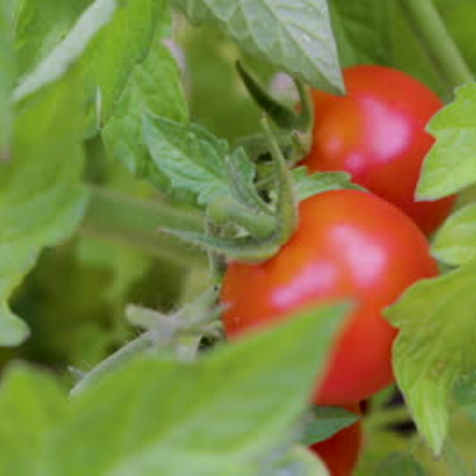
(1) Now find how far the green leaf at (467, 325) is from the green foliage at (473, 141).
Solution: 1.3in
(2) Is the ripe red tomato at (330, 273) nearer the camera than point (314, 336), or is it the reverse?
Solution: point (314, 336)
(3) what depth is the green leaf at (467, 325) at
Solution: 11.9in
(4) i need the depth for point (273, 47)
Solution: 12.2in
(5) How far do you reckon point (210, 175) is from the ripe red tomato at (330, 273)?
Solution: 1.3in
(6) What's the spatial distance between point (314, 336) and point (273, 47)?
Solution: 4.0in
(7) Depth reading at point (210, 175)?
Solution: 12.4in
